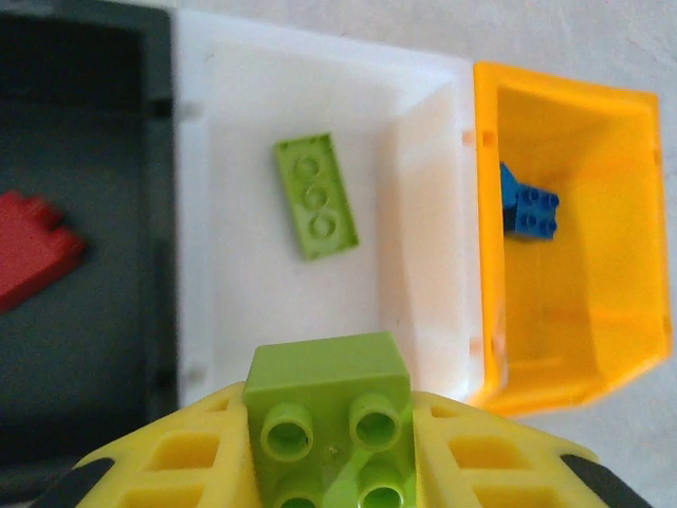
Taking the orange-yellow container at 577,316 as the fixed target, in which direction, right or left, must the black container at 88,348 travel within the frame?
right
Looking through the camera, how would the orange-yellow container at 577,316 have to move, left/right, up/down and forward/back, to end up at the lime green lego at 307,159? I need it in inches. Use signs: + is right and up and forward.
[-6.5, 3.5, -1.5]
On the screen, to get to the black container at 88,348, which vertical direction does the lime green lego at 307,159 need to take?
down
